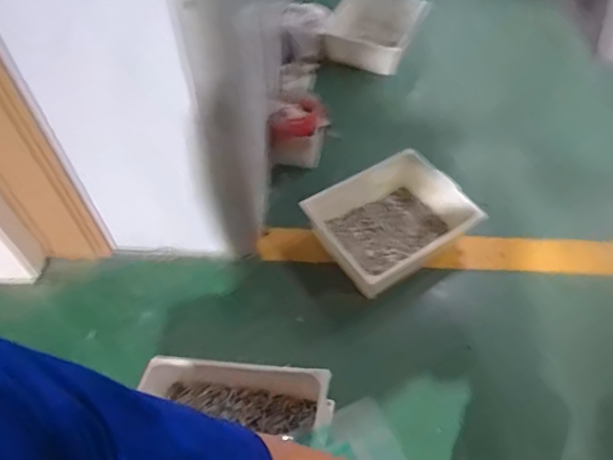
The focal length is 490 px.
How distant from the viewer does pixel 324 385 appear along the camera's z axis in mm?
815

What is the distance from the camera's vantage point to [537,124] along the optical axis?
55.72 inches

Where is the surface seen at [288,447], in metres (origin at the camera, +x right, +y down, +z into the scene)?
(-0.013, 0.159, 0.361)

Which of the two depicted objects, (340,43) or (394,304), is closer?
(394,304)

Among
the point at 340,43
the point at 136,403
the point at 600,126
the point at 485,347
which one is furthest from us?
the point at 340,43

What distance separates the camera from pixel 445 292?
114.5cm

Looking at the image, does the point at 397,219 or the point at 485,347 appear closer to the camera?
the point at 485,347

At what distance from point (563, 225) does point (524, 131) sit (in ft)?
1.098

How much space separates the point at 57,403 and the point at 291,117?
1.129 metres

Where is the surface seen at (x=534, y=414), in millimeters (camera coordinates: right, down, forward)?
(479, 388, 1006)

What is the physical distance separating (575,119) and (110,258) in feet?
4.330

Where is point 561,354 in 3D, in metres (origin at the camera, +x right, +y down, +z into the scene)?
(0.580, 0.283, 1.087)

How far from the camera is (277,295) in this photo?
1167mm

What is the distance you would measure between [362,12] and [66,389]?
1789 millimetres

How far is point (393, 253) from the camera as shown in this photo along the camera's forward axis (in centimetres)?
122.9

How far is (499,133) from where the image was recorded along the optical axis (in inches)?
57.14

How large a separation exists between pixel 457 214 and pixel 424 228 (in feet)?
0.309

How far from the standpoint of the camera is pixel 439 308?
3.659ft

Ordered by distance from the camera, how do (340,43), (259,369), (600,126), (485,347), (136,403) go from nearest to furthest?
(136,403) → (259,369) → (485,347) → (600,126) → (340,43)

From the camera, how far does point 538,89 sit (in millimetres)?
1366

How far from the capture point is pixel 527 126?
1430 mm

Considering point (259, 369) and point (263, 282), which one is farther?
point (263, 282)

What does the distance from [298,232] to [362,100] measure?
0.526 meters
